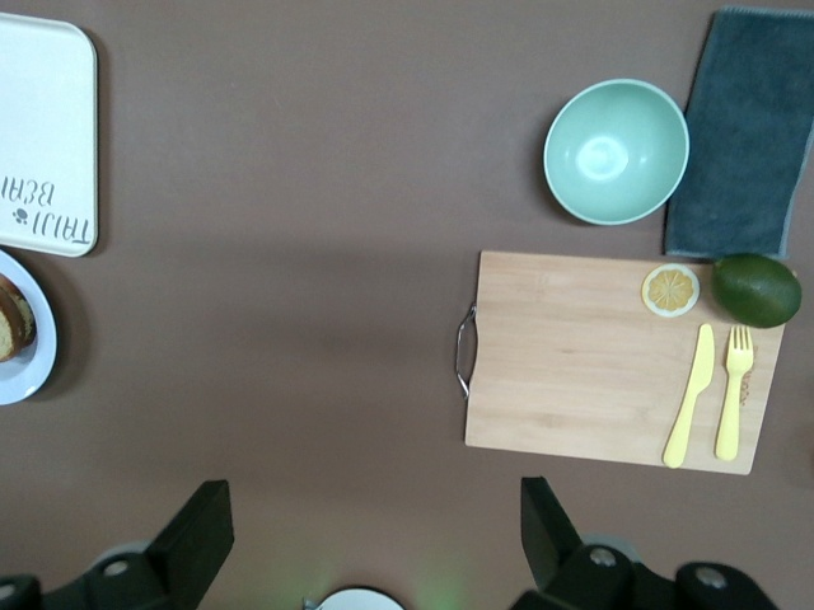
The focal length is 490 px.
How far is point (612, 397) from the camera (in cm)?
56.2
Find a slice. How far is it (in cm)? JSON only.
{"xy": [670, 289], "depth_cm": 52.6}
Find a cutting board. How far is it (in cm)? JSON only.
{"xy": [580, 374], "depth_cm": 56.1}
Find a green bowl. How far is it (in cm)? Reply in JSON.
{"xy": [617, 142], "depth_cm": 50.5}
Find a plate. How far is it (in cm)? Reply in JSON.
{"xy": [27, 371], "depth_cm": 63.1}
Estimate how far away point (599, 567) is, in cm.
10.0
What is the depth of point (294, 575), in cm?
67.8
